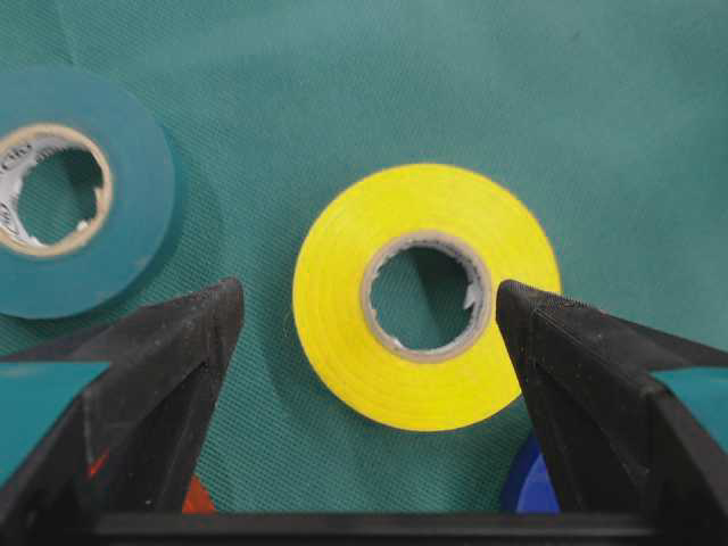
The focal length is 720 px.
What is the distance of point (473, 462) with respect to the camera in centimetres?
20.9

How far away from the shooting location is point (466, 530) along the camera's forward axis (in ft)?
0.228

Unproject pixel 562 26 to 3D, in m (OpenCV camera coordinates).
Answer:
(0.065, -0.075, 0.224)

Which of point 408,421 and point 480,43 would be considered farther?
point 480,43

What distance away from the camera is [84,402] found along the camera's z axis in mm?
79

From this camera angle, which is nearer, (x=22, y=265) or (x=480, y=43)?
(x=22, y=265)

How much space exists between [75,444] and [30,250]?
13.2 cm

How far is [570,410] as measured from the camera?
124 millimetres

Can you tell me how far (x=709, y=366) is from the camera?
0.091 meters

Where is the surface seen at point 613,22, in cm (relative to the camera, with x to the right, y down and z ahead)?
(8.1, -7.7, 22.5)

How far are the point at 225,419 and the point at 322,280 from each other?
0.052 meters

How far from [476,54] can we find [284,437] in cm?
12.9

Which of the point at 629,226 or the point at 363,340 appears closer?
the point at 363,340

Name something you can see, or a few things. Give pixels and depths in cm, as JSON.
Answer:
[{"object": "yellow tape", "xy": [423, 296], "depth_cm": 21.4}]

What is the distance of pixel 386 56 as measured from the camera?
222mm

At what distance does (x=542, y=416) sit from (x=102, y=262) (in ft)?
0.400

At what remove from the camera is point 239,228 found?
215mm

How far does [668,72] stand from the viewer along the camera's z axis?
8.80 inches
